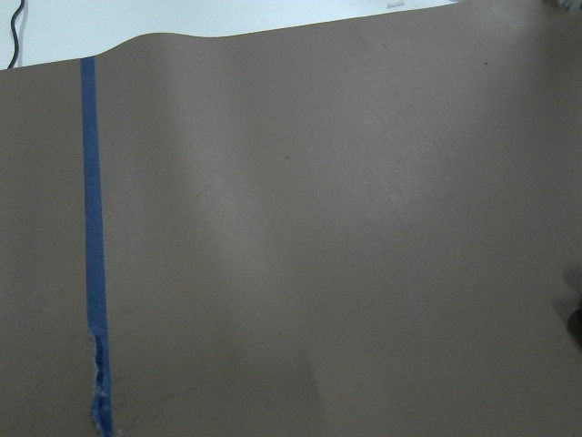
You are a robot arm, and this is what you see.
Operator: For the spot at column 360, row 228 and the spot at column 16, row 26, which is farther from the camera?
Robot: spot at column 16, row 26
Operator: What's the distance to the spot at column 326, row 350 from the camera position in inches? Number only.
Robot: 8.6
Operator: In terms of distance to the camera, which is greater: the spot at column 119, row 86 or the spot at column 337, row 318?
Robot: spot at column 119, row 86
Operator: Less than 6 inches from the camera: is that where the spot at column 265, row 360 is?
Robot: Nope.
